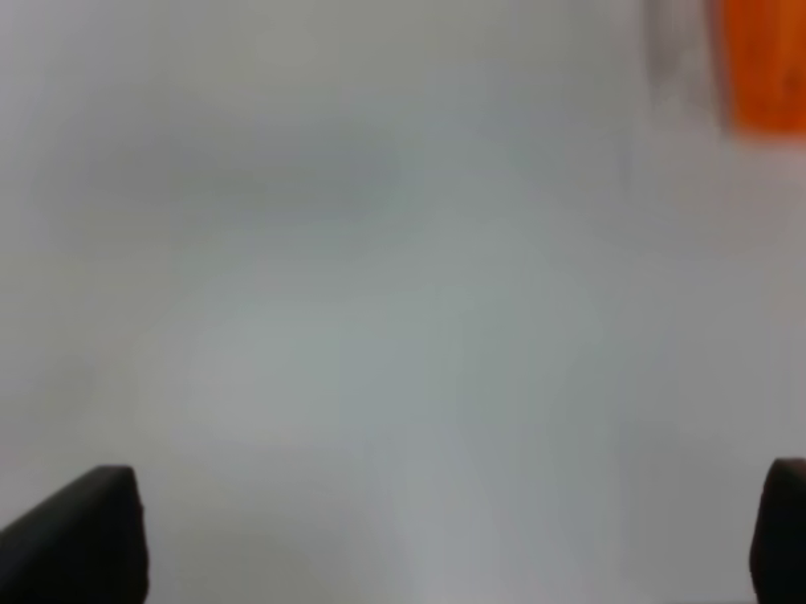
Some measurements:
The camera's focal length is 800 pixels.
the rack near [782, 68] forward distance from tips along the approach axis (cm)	31.0
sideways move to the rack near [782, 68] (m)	right by 0.169
